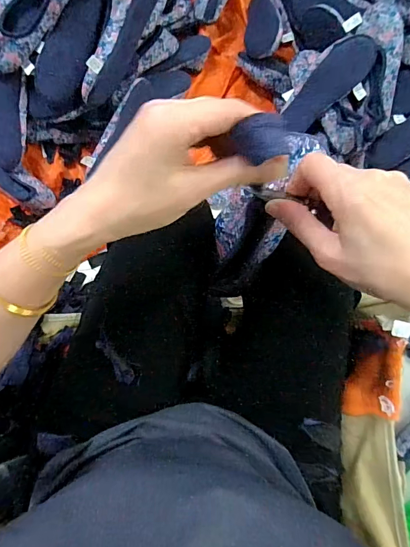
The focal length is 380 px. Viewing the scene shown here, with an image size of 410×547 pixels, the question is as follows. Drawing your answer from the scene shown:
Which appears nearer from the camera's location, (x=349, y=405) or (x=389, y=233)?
(x=389, y=233)

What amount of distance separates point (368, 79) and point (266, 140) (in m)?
0.789

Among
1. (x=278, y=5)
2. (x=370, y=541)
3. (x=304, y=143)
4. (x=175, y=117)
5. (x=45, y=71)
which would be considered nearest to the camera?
(x=175, y=117)

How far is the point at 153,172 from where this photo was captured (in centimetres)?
20.6

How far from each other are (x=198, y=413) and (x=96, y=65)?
0.629 metres

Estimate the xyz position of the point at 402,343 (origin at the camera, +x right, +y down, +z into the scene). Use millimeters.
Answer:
(247, 87, 489)

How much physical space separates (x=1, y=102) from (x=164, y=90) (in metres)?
0.348

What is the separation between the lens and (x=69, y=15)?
2.204 feet

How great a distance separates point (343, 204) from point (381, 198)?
22mm

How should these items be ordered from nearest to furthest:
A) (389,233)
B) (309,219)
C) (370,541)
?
1. (389,233)
2. (309,219)
3. (370,541)

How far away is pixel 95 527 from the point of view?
237 millimetres

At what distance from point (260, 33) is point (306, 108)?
203mm

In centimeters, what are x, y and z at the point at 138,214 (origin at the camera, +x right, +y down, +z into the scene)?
(-4.0, -3.5, 22.1)

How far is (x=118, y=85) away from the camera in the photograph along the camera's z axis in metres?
0.757

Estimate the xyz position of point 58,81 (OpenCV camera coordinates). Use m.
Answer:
(-0.292, -0.382, 0.724)

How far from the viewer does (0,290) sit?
0.848 feet

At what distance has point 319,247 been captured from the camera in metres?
0.258

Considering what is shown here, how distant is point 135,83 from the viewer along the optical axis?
0.742m

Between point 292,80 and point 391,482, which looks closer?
point 391,482

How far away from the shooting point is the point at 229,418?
459 millimetres

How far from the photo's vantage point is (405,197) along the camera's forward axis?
240mm

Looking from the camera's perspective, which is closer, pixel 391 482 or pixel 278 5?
pixel 391 482

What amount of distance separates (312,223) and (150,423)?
290mm
